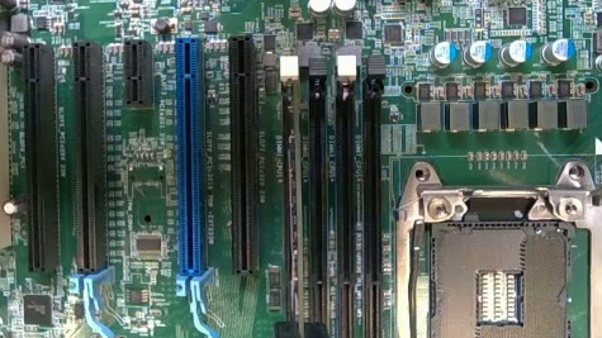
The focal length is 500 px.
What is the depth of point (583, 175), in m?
0.18
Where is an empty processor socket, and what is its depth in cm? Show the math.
Location: (497, 284)
Endpoints: (432, 297), (564, 299)
Size in the image = √((564 - 432)² + (299 - 297)²) = 132 px
Real size ≈ 4.9 cm
Depth = focal length · real size / size in the image = 500 · 4.9 / 132 = 18.6 cm
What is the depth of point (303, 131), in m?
0.19
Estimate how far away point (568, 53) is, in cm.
17.8
